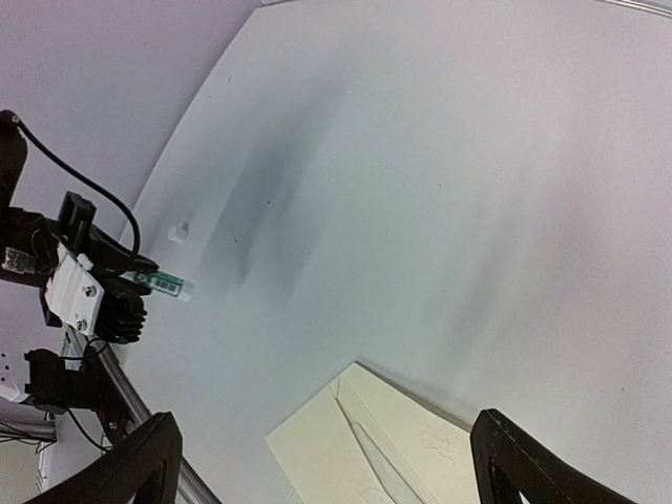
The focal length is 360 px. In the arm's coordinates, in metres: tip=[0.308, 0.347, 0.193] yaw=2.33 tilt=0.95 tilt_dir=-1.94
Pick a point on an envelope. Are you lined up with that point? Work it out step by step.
Envelope: pixel (389, 453)
Where the gripper would land if lowered straight down: (458, 397)
Gap right in the picture ~ -0.059 m
Gap up in the picture ~ -0.045 m
Picture right, in the arm's axes = (cos(yaw), sin(yaw)) = (cos(2.33), sin(2.33)) = (-0.688, 0.725)
Picture up, in the arm's axes = (-sin(yaw), cos(yaw)) = (-0.725, -0.688)
Move = gap right * picture right + gap up * picture up = -0.059 * (-0.688, 0.725) + (-0.045) * (-0.725, -0.688) = (0.073, -0.012) m
New position = tip + move = (0.308, 0.347) + (0.073, -0.012) = (0.381, 0.335) m
Length of the move = sqrt(0.073**2 + (-0.012)**2) = 0.074 m
Lined up (within 0.02 m)? 0.074 >= 0.02, so no
